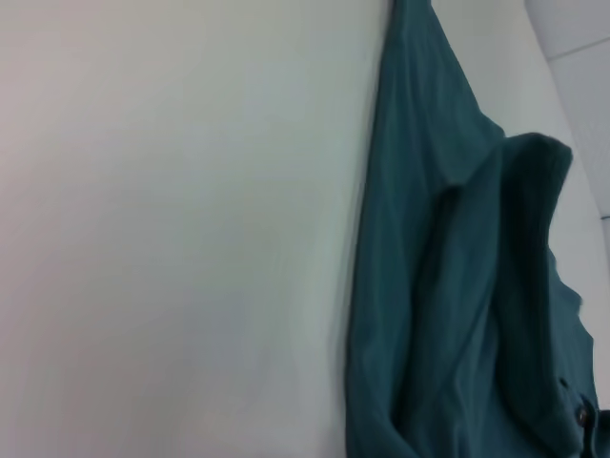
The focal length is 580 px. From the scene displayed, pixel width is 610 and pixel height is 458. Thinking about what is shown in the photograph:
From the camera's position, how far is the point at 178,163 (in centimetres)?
17.1

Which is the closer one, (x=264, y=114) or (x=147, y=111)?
(x=147, y=111)

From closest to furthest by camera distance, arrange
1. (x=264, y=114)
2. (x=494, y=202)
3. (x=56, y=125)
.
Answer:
(x=56, y=125) < (x=264, y=114) < (x=494, y=202)

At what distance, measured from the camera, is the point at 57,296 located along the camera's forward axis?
129mm

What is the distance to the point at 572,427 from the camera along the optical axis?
0.34 m

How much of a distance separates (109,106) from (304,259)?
3.70 inches

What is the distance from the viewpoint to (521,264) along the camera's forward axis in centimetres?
32.5

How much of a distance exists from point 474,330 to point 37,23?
0.22 m

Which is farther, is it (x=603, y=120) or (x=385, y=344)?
(x=603, y=120)

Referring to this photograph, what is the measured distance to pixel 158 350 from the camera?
15.0cm

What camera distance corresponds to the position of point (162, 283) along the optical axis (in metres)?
0.16

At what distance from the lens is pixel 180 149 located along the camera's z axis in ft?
0.57

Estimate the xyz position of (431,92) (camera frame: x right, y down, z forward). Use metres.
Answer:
(0.086, -0.092, 0.380)

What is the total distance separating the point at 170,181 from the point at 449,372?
0.15 metres

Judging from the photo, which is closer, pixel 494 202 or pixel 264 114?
pixel 264 114

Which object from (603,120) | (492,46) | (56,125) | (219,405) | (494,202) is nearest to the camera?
(56,125)

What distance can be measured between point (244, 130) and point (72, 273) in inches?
3.52

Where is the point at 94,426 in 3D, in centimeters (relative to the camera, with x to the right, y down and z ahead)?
(-4.5, 4.3, 13.0)

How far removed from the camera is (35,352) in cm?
12.3

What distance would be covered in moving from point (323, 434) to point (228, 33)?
0.14 metres

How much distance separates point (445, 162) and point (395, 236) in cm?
11.8

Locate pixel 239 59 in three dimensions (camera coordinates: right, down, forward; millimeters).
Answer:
(-21, -63, 210)

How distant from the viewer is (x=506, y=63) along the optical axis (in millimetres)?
656
